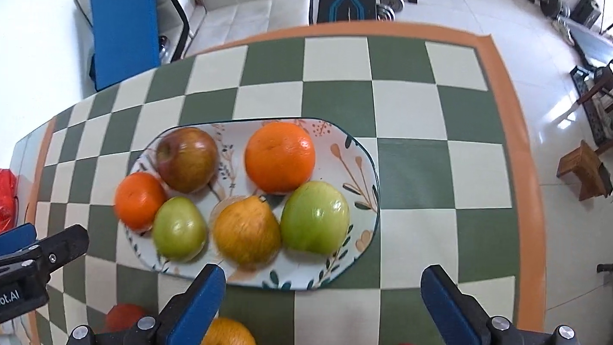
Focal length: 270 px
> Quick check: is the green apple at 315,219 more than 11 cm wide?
no
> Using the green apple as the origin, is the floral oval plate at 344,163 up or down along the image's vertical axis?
up
